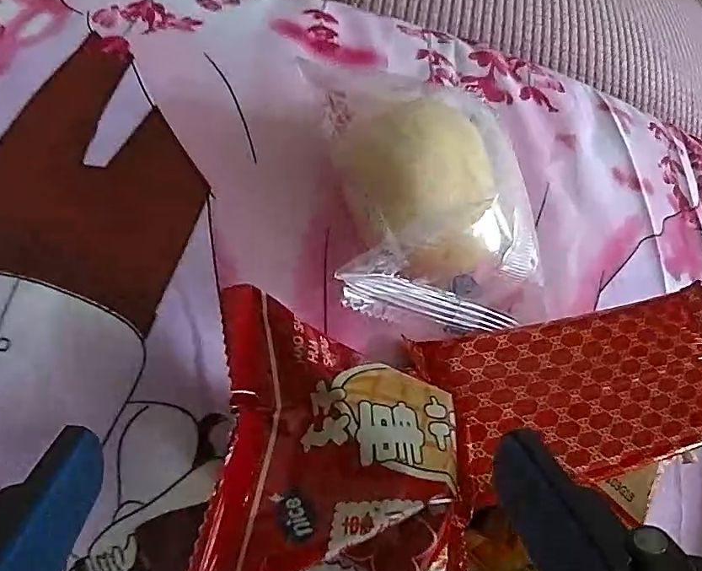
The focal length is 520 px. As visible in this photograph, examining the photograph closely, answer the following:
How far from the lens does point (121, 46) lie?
18.0 centimetres

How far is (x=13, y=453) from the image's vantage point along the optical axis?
0.11 meters

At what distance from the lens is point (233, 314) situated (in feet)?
0.38

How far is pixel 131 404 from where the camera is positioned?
129 mm

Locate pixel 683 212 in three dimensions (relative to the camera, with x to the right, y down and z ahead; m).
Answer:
(0.187, -0.041, 0.244)

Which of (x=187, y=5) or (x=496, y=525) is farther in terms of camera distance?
(x=187, y=5)

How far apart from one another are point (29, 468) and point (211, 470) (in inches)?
2.02

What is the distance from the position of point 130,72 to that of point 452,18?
0.645 ft

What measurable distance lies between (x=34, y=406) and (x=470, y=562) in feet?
0.43

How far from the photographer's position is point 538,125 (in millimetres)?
228

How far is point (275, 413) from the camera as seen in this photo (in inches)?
4.17

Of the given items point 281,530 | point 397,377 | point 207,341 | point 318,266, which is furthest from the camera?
point 318,266

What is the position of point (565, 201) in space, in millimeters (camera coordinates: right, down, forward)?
(96, -37, 214)

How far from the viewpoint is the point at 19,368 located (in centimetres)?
12.2

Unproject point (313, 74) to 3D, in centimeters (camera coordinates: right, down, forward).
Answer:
(-1.4, -8.5, 19.8)

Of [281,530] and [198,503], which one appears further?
[198,503]

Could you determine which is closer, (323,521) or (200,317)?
(323,521)

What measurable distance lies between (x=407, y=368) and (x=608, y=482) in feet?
0.24

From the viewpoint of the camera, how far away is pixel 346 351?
118mm

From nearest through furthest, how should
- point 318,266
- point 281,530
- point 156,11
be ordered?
point 281,530, point 318,266, point 156,11

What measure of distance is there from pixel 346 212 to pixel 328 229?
0.033 feet

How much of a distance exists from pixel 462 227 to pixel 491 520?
0.278 ft

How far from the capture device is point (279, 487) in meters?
0.10
